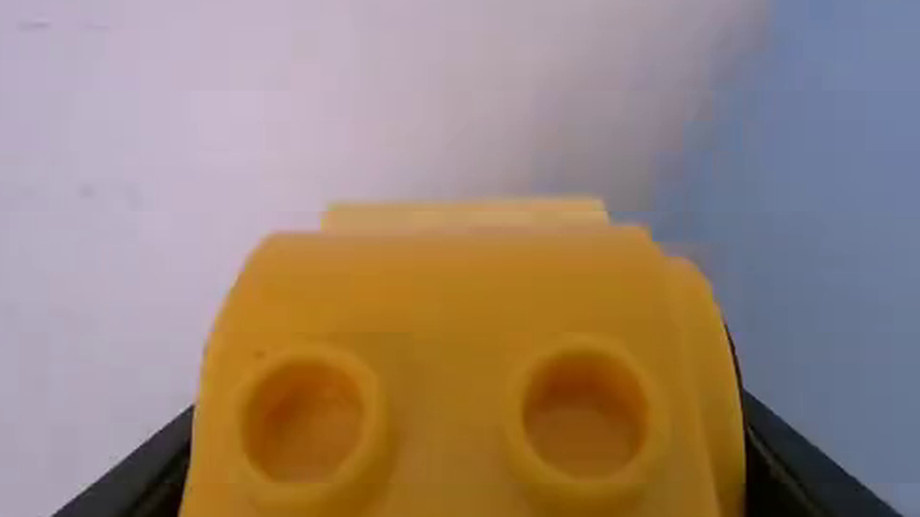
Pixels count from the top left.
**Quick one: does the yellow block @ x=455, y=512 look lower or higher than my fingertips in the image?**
lower

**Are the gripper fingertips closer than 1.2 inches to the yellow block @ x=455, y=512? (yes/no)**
no

